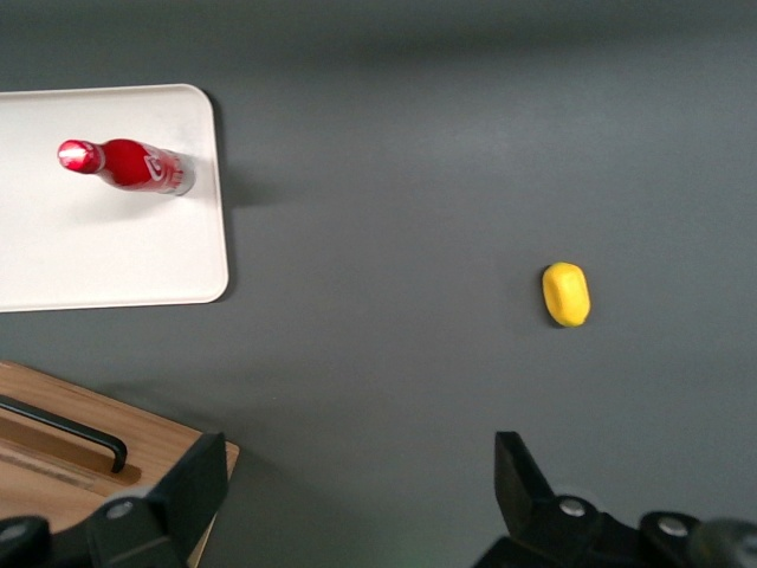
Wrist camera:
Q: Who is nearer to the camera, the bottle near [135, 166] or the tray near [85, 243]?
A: Looks like the bottle.
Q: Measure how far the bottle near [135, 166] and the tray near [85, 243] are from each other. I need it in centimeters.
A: About 20.5 cm, straight-line.
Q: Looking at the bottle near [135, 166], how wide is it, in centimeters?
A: I'd put it at 4.9 cm.
